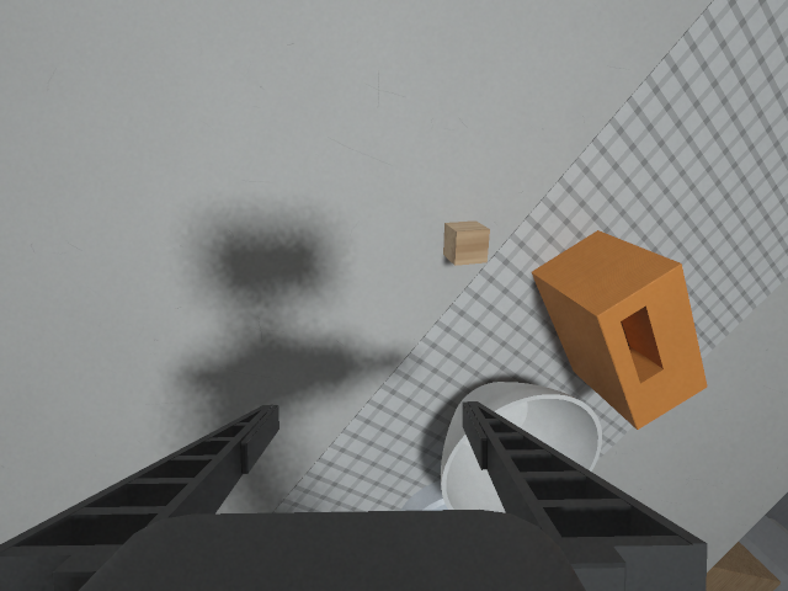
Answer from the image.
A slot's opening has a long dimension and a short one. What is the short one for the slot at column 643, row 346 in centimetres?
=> 1.7
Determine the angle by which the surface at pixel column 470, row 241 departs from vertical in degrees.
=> 90
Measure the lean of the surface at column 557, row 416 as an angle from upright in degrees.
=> 30
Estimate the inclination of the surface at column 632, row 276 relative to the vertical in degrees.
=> 0
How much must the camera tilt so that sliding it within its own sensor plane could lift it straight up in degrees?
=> 62
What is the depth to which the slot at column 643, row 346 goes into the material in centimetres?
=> 2.8
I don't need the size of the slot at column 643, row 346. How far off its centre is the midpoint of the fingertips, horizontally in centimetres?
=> 17.0
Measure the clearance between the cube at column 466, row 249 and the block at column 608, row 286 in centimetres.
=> 4.7
